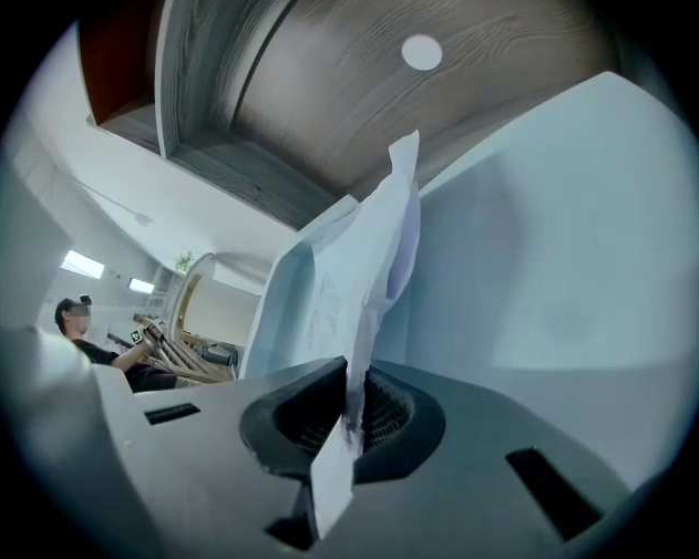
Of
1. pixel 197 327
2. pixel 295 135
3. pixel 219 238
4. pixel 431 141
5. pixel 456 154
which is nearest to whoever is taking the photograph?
pixel 456 154

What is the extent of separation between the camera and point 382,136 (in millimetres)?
223

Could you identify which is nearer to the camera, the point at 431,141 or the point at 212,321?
the point at 431,141

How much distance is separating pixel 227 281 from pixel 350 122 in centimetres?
175.1

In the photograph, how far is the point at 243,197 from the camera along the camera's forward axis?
0.245 metres

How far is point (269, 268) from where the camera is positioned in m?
1.023

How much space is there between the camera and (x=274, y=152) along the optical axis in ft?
0.895

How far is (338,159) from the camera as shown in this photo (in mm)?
281

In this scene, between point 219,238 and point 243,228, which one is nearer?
point 243,228

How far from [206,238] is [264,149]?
812mm

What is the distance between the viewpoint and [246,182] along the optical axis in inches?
9.75

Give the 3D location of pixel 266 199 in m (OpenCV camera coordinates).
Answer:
(-0.152, -0.146, 0.272)

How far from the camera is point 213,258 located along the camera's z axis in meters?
0.942

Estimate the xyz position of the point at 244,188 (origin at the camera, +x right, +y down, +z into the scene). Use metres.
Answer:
(-0.185, -0.159, 0.246)

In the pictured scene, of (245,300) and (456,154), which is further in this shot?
(245,300)

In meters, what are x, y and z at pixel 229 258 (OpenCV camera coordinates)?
(-0.810, -0.140, 0.994)

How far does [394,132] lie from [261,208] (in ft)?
0.852

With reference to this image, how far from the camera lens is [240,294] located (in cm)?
75.9

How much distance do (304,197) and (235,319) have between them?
2.185ft

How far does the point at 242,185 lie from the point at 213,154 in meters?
0.084

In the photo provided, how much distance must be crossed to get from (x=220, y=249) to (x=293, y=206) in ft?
2.947

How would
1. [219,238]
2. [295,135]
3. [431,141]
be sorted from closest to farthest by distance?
1. [431,141]
2. [295,135]
3. [219,238]

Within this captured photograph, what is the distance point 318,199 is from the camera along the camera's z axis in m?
0.346
